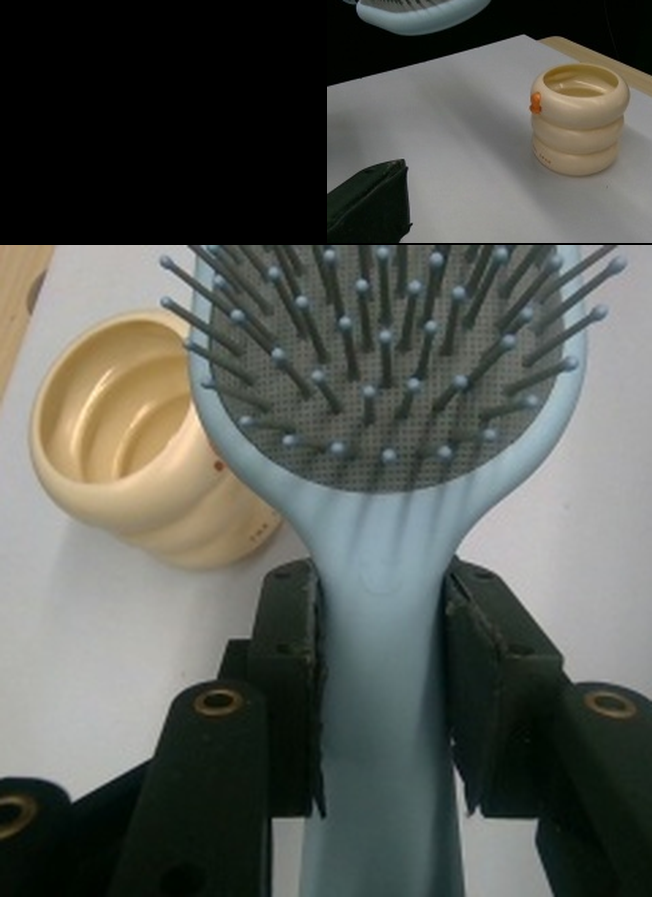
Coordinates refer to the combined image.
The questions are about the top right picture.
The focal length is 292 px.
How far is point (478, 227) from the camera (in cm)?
28.5
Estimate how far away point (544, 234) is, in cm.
27.5
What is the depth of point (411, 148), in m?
0.38
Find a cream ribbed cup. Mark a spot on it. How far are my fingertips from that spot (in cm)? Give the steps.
Where the fingertips would meet: at (543, 163), depth ≈ 11.2 cm
Cream ribbed cup: at (580, 119), depth ≈ 27.7 cm
Forward = object depth − fingertip depth = 27.7 − 11.2 = 16.5 cm
Right of the fingertips ≈ 4.8 cm
Down from the fingertips ≈ -3.3 cm
Total distance = √(forward² + right² + down²) = √(16.5² + 4.8² + (-3.3)²) = 17.5 cm
